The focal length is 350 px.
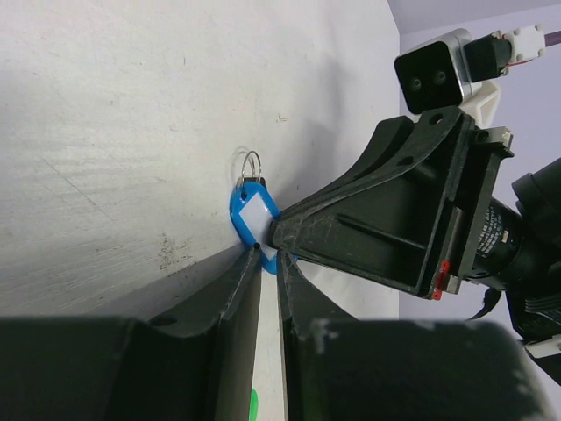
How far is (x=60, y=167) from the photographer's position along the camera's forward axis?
0.263 ft

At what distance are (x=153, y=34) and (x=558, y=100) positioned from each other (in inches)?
28.58

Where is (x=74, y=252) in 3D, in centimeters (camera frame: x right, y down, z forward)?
(-5.0, 0.9, 8.4)

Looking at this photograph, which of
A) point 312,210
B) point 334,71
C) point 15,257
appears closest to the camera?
point 15,257

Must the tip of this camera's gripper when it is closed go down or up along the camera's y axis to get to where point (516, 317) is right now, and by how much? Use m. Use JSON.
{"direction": "down", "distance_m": 0.053}

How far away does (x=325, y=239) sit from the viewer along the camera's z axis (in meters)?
0.162

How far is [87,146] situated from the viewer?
86mm

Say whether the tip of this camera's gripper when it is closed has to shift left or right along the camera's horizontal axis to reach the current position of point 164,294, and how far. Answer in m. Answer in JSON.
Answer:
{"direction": "left", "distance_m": 0.032}

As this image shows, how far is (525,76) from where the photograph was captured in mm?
604

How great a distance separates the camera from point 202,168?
5.00 inches

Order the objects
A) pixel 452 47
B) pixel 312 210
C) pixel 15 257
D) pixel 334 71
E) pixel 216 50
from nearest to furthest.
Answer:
1. pixel 15 257
2. pixel 216 50
3. pixel 312 210
4. pixel 452 47
5. pixel 334 71

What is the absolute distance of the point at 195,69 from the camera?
12.3 centimetres

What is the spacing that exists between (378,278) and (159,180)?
0.367 ft

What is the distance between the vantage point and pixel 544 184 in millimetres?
205

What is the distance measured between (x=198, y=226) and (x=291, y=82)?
11.3 cm

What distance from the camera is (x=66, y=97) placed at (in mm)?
81

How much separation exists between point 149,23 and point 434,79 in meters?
0.177

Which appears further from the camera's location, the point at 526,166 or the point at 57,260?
the point at 526,166

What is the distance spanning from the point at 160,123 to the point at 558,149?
2.378 feet

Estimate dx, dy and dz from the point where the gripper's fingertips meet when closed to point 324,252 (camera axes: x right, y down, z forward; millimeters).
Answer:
(27, 1, 13)

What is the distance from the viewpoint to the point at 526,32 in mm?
190

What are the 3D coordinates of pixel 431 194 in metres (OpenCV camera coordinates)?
(0.080, -0.010, 0.179)

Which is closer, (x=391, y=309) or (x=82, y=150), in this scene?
(x=82, y=150)

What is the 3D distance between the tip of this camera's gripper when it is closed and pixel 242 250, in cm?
1.2

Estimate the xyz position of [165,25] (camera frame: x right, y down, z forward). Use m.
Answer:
(-0.036, -0.060, 0.109)

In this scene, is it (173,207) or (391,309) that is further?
(391,309)

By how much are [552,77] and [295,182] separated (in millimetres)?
639
